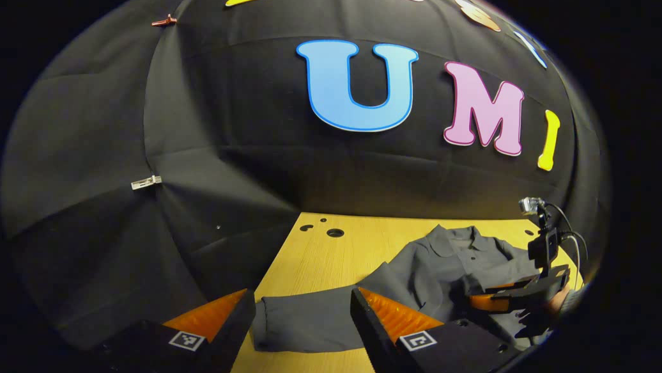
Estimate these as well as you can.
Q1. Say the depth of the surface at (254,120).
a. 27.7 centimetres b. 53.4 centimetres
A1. b

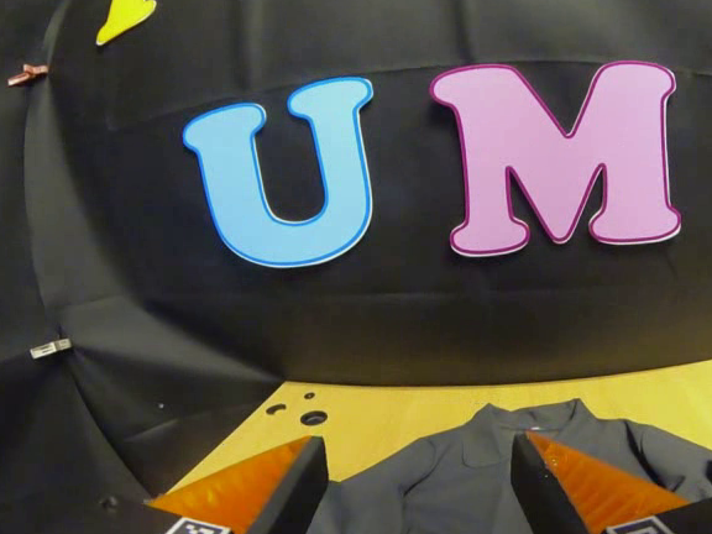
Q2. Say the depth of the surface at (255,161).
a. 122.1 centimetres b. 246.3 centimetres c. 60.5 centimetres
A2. c

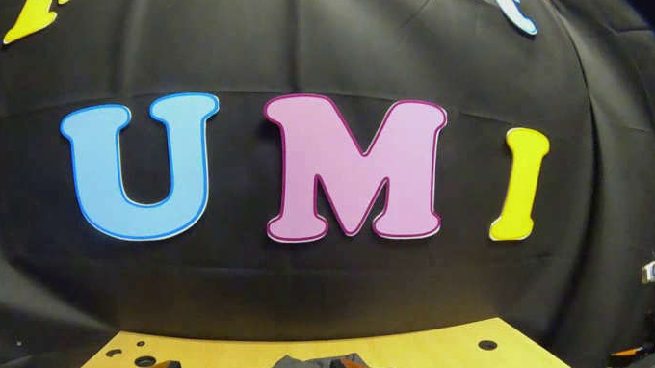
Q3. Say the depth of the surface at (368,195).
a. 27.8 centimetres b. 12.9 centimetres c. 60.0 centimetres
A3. c

